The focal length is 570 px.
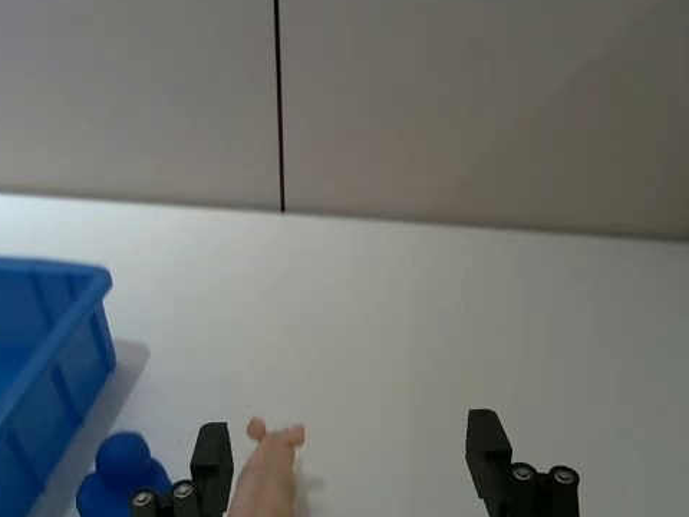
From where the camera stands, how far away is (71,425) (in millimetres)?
326

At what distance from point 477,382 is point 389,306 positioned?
0.098 m

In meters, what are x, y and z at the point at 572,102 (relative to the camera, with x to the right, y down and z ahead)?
(0.194, -0.133, 0.494)

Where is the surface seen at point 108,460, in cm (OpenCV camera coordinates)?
(-11.8, 10.1, 27.3)

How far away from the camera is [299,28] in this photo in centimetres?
48.2

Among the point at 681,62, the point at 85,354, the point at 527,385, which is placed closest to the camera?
the point at 85,354

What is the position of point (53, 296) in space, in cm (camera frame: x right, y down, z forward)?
(-19.0, 2.5, 36.2)

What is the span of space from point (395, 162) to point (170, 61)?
223 mm

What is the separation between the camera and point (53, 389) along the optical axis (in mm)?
303

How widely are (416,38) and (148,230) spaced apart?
0.969 feet

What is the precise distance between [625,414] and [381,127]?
31.0 cm

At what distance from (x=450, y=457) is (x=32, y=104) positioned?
496 mm

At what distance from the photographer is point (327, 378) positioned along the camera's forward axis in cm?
38.5

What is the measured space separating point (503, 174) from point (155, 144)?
33.5cm

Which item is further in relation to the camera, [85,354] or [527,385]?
[527,385]

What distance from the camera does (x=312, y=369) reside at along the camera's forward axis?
39.1 cm

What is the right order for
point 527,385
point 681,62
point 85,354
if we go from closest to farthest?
1. point 85,354
2. point 527,385
3. point 681,62

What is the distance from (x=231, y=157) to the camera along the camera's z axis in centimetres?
55.4

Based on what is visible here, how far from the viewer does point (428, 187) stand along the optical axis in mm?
553

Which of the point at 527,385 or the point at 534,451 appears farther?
the point at 527,385

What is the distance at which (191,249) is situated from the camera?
20.01 inches

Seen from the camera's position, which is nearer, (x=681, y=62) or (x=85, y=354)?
(x=85, y=354)

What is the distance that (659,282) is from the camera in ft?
1.599
